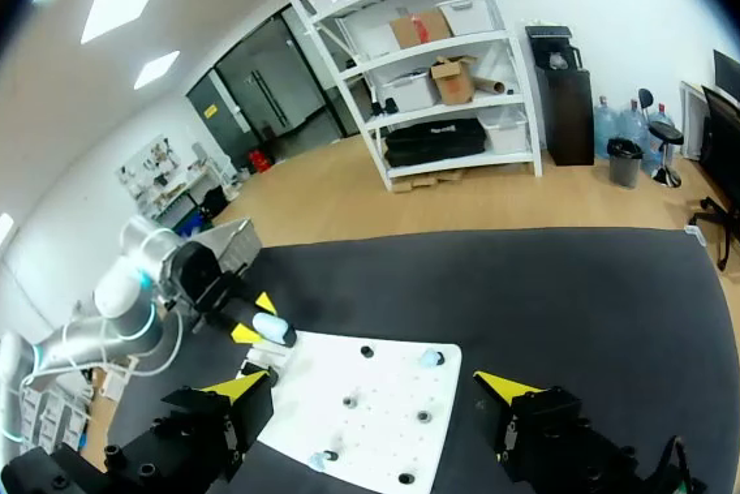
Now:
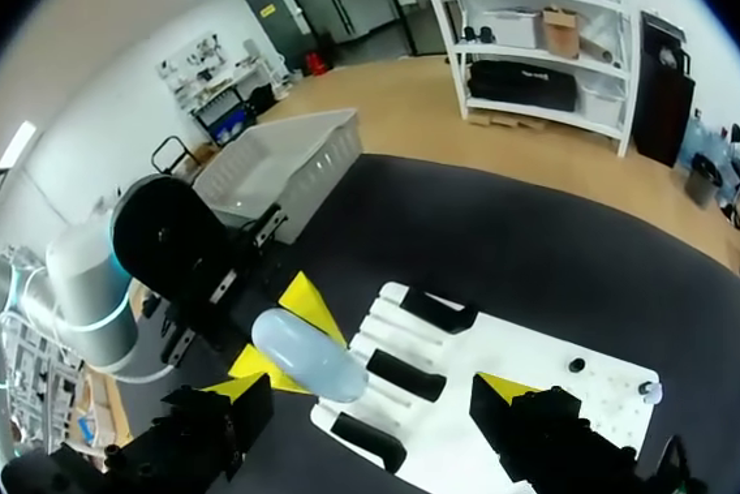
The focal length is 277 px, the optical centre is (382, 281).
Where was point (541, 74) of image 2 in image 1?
[448, 127]
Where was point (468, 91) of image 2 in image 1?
[387, 164]
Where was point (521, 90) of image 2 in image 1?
[433, 148]
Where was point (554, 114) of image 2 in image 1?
[467, 160]
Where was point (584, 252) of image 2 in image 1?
[391, 275]
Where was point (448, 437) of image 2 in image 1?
[292, 414]
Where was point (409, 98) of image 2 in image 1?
[342, 181]
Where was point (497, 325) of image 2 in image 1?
[320, 340]
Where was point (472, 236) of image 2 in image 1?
[315, 289]
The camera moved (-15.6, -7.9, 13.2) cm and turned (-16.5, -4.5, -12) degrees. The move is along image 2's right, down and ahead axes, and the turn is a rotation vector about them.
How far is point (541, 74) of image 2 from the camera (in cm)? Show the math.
Match in image 1: (448, 127)
Lens distortion: too large to triangulate
Depth: about 113.7 cm
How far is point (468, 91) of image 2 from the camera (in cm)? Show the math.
Match in image 1: (387, 164)
Lens distortion: too large to triangulate
Depth: about 150.0 cm
